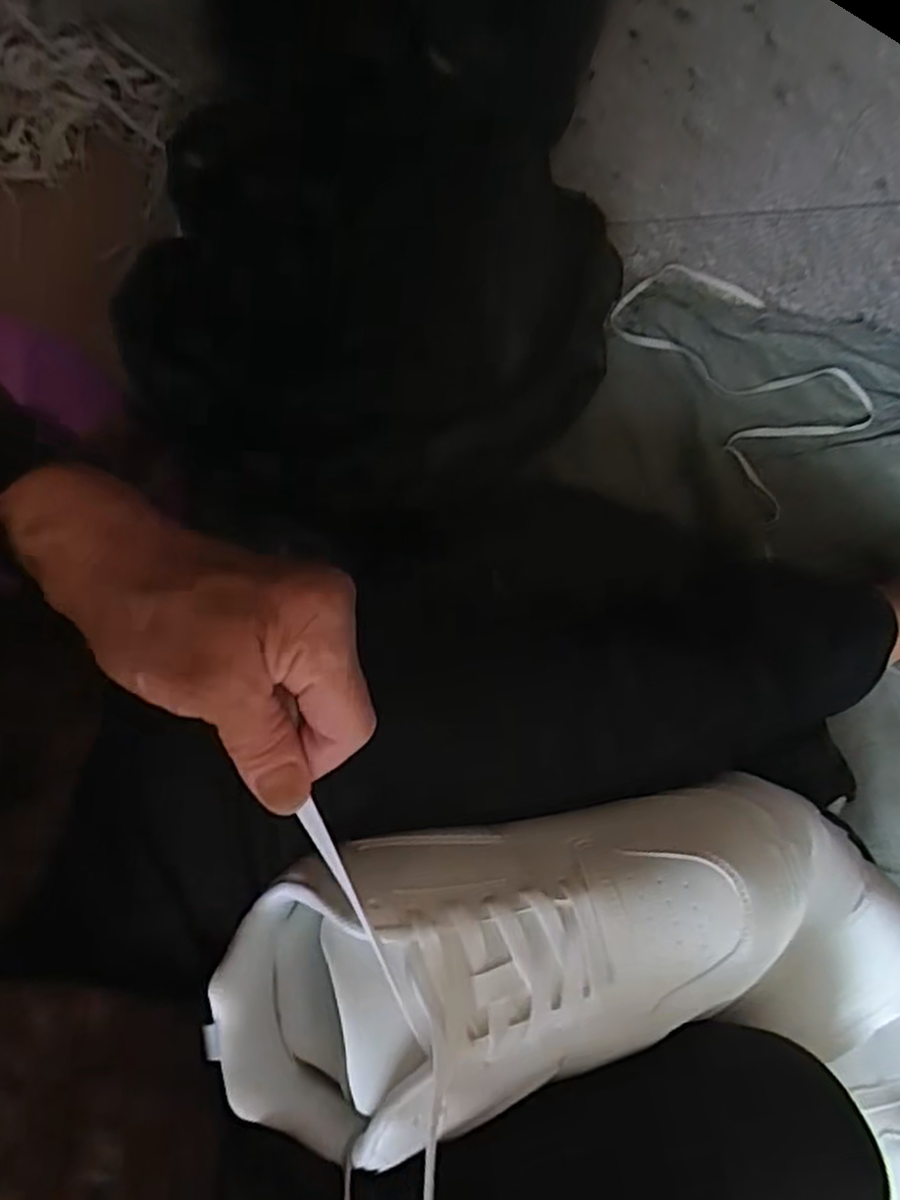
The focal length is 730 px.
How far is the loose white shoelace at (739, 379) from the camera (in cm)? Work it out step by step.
Opposite edges: (618, 341), (898, 342)
Physical size ≈ 32.8 cm
Apparent size = sqrt((898 - 618)^2 + (342 - 341)^2) = 280 px
Depth = focal length * physical size / apparent size = 730 * 32.8 / 280 = 85.5 cm
